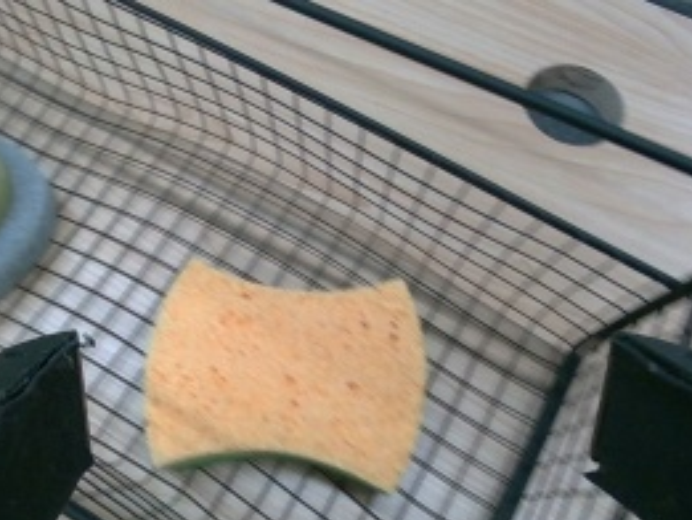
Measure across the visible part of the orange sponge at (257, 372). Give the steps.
Actual span ≈ 10.8 cm
Endpoints: (146, 361), (425, 389)
Apparent span = √((425 - 146)² + (389 - 361)²) = 280 px
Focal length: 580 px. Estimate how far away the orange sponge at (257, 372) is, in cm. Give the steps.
Depth = focal length × actual span / apparent span = 580 × 10.8 / 280 = 22.4 cm
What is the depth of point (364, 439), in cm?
21.4
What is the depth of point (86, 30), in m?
0.297
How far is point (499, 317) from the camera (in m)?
0.244
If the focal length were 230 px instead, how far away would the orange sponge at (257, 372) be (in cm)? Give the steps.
Depth = focal length × actual span / apparent span = 230 × 10.8 / 280 = 8.9 cm
